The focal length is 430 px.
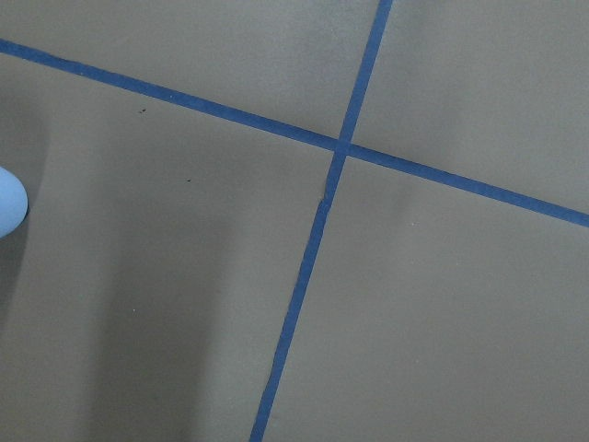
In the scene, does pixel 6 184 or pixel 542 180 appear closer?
pixel 6 184

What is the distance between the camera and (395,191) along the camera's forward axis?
34.2cm

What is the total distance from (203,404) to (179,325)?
67mm

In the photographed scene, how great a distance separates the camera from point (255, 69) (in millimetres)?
334

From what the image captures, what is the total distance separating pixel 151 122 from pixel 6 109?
11.1 cm

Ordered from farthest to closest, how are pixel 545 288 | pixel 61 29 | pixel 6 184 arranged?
pixel 545 288
pixel 61 29
pixel 6 184

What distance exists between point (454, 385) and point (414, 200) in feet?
0.511

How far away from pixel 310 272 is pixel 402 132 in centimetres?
13.4

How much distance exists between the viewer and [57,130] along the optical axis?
330 millimetres

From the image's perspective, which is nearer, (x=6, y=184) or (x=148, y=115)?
(x=6, y=184)

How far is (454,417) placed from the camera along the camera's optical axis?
351 millimetres

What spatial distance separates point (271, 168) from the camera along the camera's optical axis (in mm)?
337

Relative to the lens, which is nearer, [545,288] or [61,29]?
[61,29]

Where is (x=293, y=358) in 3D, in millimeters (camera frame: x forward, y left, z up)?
(344, 2, -112)

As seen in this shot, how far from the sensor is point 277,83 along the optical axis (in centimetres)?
33.5

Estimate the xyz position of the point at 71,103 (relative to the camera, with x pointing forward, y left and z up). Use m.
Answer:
(0.329, 0.174, 0.090)

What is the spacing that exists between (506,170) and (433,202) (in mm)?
65

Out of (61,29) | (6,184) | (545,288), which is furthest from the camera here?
(545,288)

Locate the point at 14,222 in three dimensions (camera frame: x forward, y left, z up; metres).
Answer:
(0.310, 0.205, -0.002)

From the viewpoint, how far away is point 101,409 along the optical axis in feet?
1.113

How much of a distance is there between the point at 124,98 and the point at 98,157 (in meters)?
0.050

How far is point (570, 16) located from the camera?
1.122 ft

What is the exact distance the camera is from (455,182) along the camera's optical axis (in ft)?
1.126
